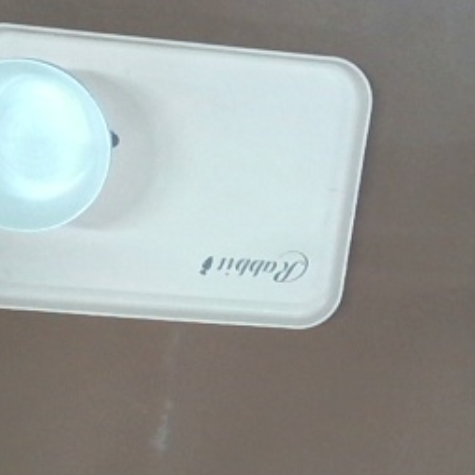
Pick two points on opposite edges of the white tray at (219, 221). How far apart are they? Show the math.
Real span: about 22.0 cm
Edges: (141, 316), (169, 41)
Span in the image = sqrt((169 - 141)^2 + (316 - 41)^2) = 276 px
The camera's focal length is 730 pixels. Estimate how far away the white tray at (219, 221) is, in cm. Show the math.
Distance = focal length * real span / span in the image = 730 * 22.0 / 276 = 58.2 cm
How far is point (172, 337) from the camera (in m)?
0.606
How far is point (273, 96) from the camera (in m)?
0.552
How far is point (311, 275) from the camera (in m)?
0.596
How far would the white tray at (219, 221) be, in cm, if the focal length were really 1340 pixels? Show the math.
Distance = focal length * real span / span in the image = 1340 * 22.0 / 276 = 106.8 cm
